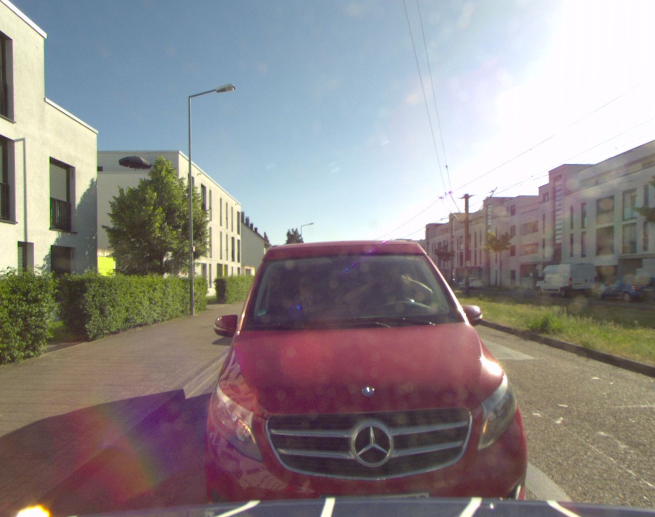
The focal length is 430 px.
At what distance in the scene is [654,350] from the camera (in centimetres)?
784

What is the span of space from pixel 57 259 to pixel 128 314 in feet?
17.0

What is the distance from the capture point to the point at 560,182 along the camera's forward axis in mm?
48020

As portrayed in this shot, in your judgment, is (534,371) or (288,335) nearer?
(288,335)

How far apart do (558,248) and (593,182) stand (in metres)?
7.42

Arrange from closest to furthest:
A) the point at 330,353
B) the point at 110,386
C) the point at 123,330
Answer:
the point at 330,353 → the point at 110,386 → the point at 123,330

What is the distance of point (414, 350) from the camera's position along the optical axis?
110 inches

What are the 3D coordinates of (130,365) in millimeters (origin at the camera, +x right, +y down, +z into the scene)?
(-3570, 1953, 7759)

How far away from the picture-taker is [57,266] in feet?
48.1

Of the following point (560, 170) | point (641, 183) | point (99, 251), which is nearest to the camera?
point (99, 251)

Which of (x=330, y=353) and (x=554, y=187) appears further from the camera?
(x=554, y=187)

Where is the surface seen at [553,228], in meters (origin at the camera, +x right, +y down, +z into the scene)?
(25.05, -3.23, 47.82)

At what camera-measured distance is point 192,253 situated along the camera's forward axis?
16.3 metres

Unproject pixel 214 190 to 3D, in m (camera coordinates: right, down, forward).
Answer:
(-8.88, -5.26, 34.47)

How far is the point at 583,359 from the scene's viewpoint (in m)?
7.54

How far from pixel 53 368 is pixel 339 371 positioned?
7.03m

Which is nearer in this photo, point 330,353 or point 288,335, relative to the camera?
point 330,353

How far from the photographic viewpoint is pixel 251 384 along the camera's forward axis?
2.49 metres

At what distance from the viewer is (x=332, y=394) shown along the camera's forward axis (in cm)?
231

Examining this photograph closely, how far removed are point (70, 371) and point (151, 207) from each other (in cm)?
1050

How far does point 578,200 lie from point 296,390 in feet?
158

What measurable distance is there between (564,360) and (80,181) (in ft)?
52.8

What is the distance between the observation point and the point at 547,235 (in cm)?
4899
